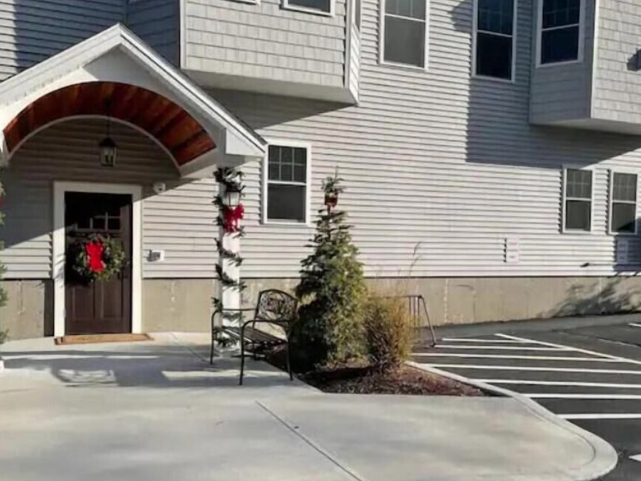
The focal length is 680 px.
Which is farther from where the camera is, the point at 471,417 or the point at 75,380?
the point at 75,380

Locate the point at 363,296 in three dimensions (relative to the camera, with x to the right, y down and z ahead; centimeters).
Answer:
(47, 62, 753)

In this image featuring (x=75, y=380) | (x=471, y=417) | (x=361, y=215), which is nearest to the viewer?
(x=471, y=417)

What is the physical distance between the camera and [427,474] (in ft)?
14.2

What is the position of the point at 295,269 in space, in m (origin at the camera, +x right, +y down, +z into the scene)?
(-0.41, 0.49, 11.13)

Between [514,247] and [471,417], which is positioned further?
[514,247]

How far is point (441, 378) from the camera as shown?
738 cm

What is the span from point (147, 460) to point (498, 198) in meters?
9.78

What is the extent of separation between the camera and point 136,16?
9.95 m

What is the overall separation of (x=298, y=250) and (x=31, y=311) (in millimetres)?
4110

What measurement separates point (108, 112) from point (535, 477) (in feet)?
24.3

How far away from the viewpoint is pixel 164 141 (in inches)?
387

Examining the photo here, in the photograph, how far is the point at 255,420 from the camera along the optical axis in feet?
18.3

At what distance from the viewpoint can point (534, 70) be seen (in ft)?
42.5

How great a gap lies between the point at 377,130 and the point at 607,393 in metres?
6.15

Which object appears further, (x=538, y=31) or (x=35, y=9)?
(x=538, y=31)

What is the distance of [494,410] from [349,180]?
6.07 metres

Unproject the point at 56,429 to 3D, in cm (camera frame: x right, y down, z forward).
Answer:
(-204, 146, 521)

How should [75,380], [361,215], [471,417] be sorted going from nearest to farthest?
[471,417]
[75,380]
[361,215]

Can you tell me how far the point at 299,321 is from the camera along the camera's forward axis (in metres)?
7.59

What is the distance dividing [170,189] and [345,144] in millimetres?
3043

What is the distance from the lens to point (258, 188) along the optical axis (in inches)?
428

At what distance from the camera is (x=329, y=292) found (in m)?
7.38
